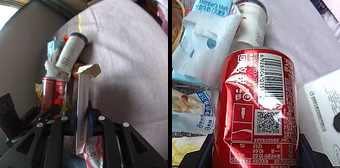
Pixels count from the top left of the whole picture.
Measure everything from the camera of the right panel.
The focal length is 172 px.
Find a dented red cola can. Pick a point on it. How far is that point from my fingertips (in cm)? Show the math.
Where the fingertips would meet: pixel (254, 140), depth ≈ 13.1 cm
Dented red cola can: pixel (256, 121), depth ≈ 9.5 cm
Forward = object depth - fingertip depth = 9.5 - 13.1 = -3.6 cm
Right of the fingertips ≈ 0.1 cm
Down from the fingertips ≈ -2.1 cm
Straight-line distance = √(forward² + right² + down²) = √((-3.6)² + 0.1² + (-2.1)²) = 4.2 cm
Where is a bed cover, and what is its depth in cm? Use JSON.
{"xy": [315, 25], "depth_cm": 34.8}
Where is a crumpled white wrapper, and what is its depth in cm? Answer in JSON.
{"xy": [206, 45], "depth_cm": 13.1}
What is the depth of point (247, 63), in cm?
10.8
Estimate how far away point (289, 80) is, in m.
0.110
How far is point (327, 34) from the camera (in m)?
0.351
